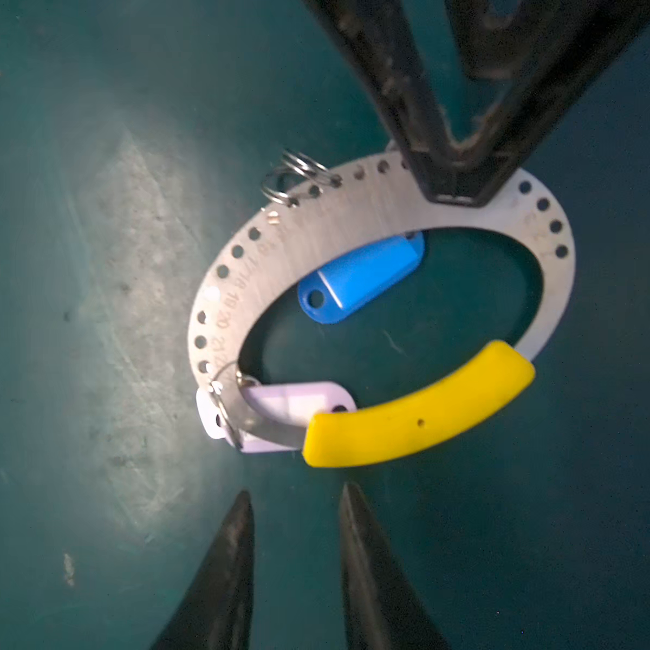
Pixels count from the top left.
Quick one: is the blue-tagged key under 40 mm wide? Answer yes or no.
yes
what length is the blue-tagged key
47 mm
